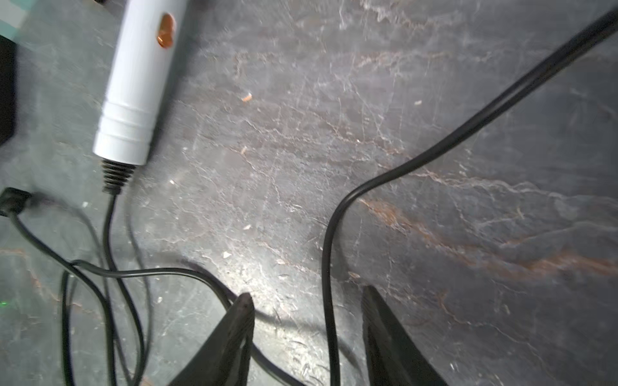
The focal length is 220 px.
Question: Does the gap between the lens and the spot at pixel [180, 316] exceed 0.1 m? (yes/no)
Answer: Yes.

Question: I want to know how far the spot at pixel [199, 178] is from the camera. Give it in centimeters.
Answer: 17.2 cm.

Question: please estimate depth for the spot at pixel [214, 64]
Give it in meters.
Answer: 0.183 m.

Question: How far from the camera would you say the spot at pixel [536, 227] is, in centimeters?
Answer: 10.7 cm.

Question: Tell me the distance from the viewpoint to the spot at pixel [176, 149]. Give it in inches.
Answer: 7.2 in.

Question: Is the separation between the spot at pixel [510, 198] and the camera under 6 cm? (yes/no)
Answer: No.

